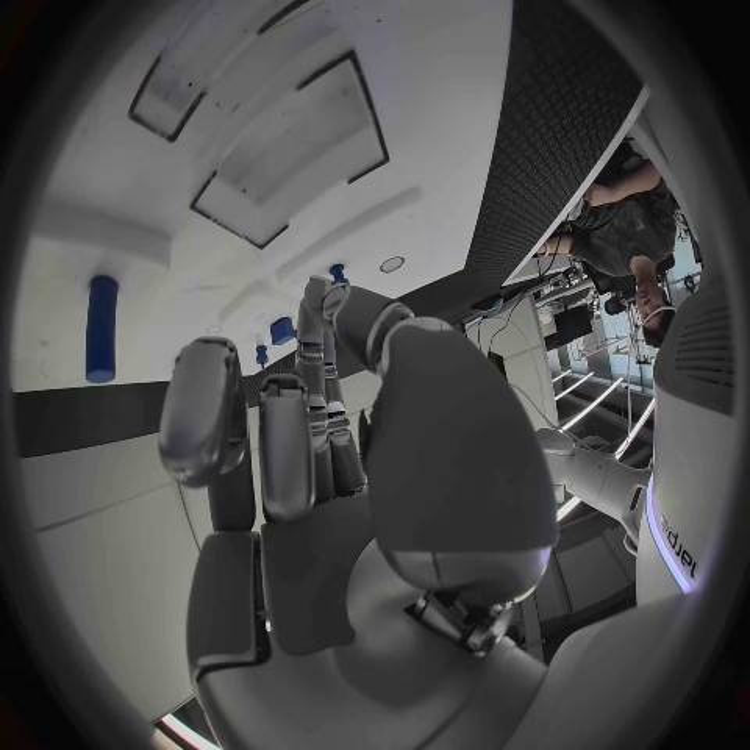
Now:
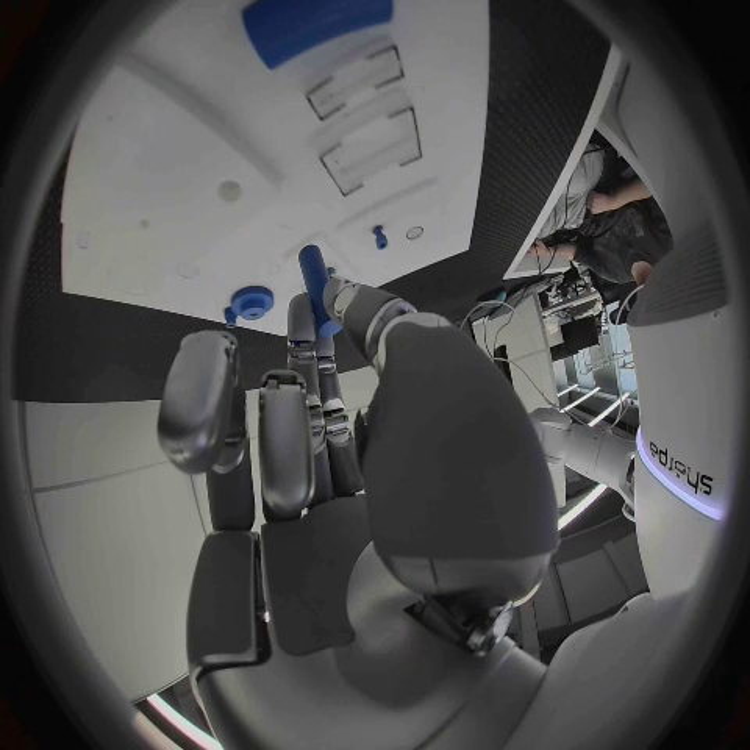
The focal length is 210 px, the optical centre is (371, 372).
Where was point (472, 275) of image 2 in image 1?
[467, 289]
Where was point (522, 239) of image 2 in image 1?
[527, 250]
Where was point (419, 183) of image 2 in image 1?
[392, 201]
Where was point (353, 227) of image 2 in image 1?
[301, 273]
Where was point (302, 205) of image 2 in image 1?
[217, 264]
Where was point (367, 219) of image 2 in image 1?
[314, 263]
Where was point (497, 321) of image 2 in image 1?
[491, 318]
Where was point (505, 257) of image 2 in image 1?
[506, 268]
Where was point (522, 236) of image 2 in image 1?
[528, 247]
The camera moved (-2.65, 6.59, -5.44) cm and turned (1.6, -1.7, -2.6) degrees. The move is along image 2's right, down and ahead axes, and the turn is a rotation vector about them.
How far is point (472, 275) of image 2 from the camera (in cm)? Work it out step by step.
Match in image 1: (467, 289)
Lens distortion: too large to triangulate
Depth by eye ≈ 42.9 cm
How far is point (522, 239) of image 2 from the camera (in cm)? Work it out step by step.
Match in image 1: (527, 250)
Lens distortion: too large to triangulate
Depth by eye ≈ 30.7 cm
